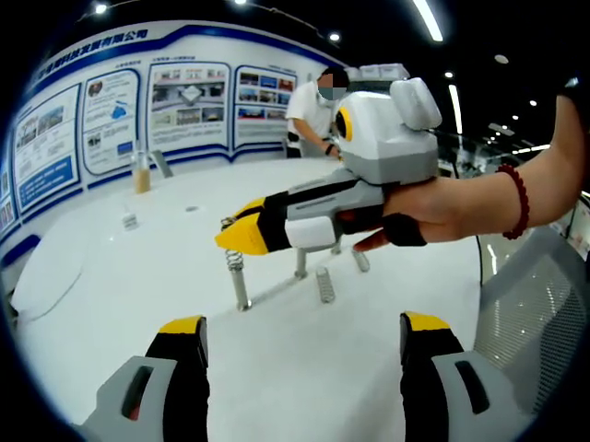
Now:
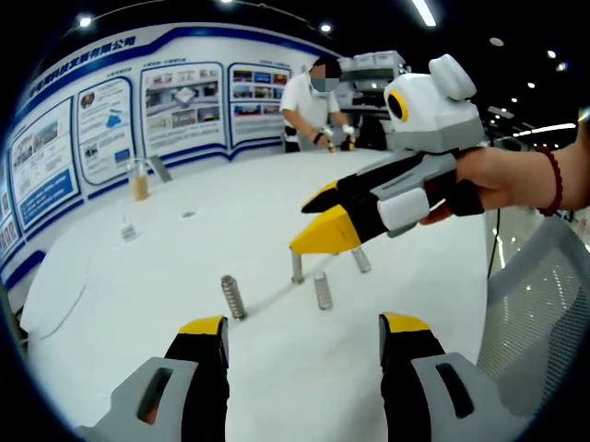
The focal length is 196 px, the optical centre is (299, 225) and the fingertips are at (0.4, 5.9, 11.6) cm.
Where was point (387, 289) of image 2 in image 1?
[385, 287]
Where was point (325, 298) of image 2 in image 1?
[326, 292]
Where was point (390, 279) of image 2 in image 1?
[388, 279]
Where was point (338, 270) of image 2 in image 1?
[340, 267]
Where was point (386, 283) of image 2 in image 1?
[384, 282]
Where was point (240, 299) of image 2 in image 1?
[244, 289]
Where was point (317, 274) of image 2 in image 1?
[319, 270]
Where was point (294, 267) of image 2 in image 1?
[298, 262]
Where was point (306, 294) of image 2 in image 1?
[308, 287]
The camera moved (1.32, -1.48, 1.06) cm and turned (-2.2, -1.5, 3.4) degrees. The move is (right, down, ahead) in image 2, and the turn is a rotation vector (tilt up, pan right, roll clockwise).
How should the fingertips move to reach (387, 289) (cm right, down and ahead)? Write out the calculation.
In image 1: (385, 287)
Lens distortion: noticeable, but triangulation still works here
With the camera's turn undone = (385, 287) rotated by (2.2, 1.5, -3.4) degrees = (394, 274)
Parallax in y = 274 − 289 = -15 px
Pixels from centre = 274 − 225 = 49 px
Depth = (focal length × move down − pixels from centre × move ahead) / parallax = (196 × (-1.48) − 49 × 1.06) / (-15) = (-290.08 − 51.94) / (-15) = -342.02 / (-15) = 22.8 cm
Right of the camera ≈ 11.5 cm
Down from the camera ≈ 8.3 cm
From the fingertips = (right, down, depth) − fingertips = (11.5, 8.3, 22.8) − (0.4, 5.9, 11.6) = (11.1, 2.4, 11.2) cm
Would the fingertips close on that exact spot? no
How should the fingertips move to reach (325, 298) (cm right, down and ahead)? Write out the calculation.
In image 1: (326, 292)
Lens distortion: small
With the camera's turn undone = (326, 292) rotated by (2.2, 1.5, -3.4) degrees = (335, 282)
Parallax in y = 282 − 298 = -16 px
Pixels from centre = 282 − 225 = 57 px
Depth = (focal length × move down − pixels from centre × move ahead) / parallax = (196 × (-1.48) − 57 × 1.06) / (-16) = (-290.08 − 60.42) / (-16) = -350.5 / (-16) = 21.9 cm
Right of the camera ≈ 3.0 cm
Down from the camera ≈ 8.6 cm
From the fingertips = (right, down, depth) − fingertips = (3.0, 8.6, 21.9) − (0.4, 5.9, 11.6) = (2.6, 2.7, 10.3) cm
Would the fingertips close on that exact spot? no
